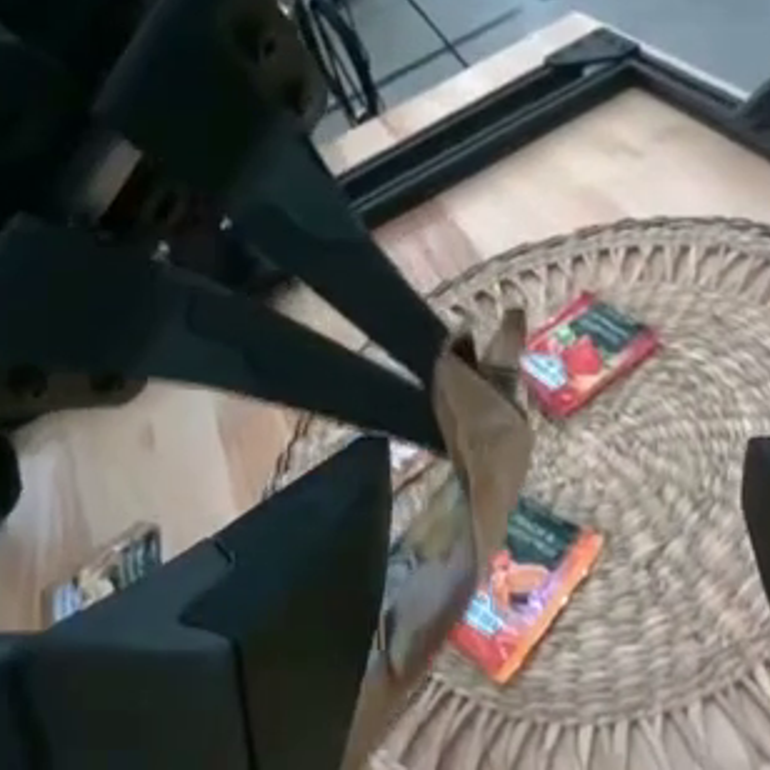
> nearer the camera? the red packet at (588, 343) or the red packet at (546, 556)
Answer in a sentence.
From the camera's viewpoint, the closer of the red packet at (588, 343) and the red packet at (546, 556) is the red packet at (546, 556).
